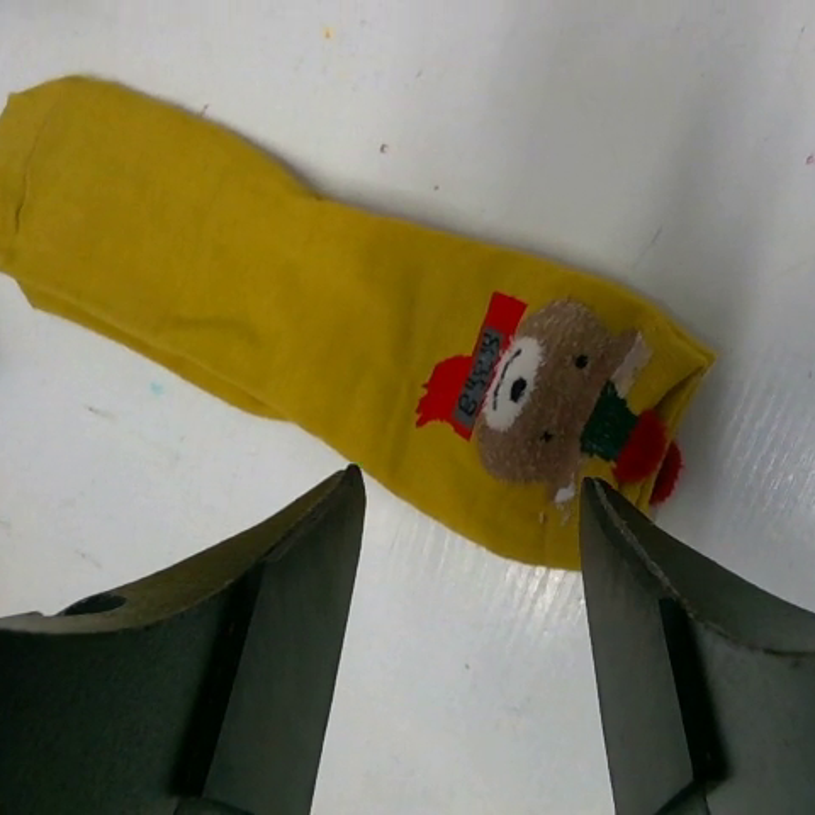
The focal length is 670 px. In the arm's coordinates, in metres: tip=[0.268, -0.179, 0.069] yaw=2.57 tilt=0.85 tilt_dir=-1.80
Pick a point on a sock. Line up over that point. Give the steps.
Sock: at (483, 374)
Where the gripper would land: (532, 460)
Error right in the picture ≈ -0.016 m
Error up in the picture ≈ 0.024 m
Picture right, in the arm's axes = (cos(yaw), sin(yaw)) = (cos(2.57), sin(2.57)) = (-0.841, 0.541)
Picture up, in the arm's axes = (-sin(yaw), cos(yaw)) = (-0.541, -0.841)
Move = error right · picture right + error up · picture up = -0.016 · (-0.841, 0.541) + 0.024 · (-0.541, -0.841) = (0.000, -0.029) m
New position = tip + move = (0.268, -0.179) + (0.000, -0.029) = (0.268, -0.208) m
Length of the move = √(0.000² + (-0.029)²) = 0.029 m
Lined up already (within 0.02 m)? 0.029 ≥ 0.02, so no
